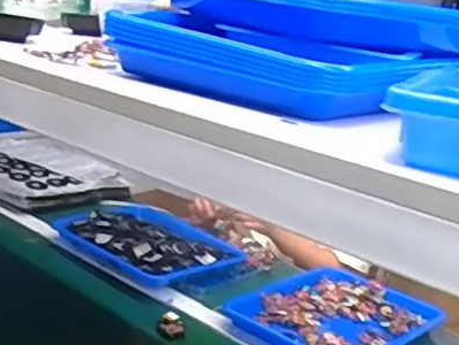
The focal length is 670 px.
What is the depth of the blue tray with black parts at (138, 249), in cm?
131.2
